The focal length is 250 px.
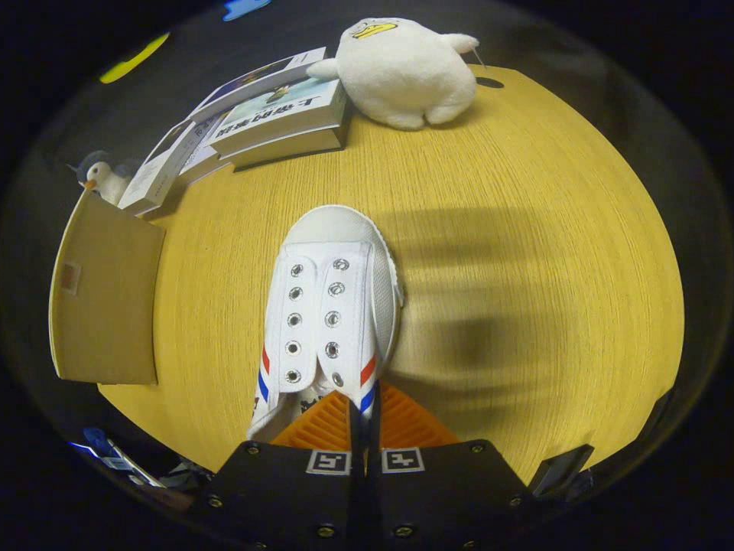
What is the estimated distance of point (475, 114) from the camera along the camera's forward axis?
0.229 m

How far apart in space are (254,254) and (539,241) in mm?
268

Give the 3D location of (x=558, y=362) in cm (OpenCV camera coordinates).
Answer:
(15.1, 7.6, 14.3)

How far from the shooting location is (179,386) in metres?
0.222

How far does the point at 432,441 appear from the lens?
7.6 centimetres

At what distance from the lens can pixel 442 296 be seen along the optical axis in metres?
0.183

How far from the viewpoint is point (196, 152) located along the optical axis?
0.309m

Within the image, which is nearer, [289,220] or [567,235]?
[567,235]

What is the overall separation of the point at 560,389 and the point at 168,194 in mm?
616

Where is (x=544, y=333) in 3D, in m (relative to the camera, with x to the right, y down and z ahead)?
(0.138, 0.049, 0.154)

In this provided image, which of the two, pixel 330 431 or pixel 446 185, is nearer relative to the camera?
pixel 330 431

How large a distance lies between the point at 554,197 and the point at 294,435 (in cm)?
28.3

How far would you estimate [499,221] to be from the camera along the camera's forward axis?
18.8cm

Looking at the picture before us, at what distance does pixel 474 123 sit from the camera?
0.225 metres

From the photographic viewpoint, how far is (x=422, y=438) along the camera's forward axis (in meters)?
0.078

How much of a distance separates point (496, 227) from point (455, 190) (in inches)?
2.13

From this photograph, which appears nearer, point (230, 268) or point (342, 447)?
point (342, 447)

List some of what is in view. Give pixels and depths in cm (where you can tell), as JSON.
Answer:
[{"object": "wooden table", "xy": [519, 252], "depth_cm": 17.6}, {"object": "small penguin toy", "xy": [99, 176]}, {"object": "white canvas shoe", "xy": [328, 306], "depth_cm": 13.3}, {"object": "tan storage box", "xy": [102, 295]}, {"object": "white plush duck", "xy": [404, 69]}]
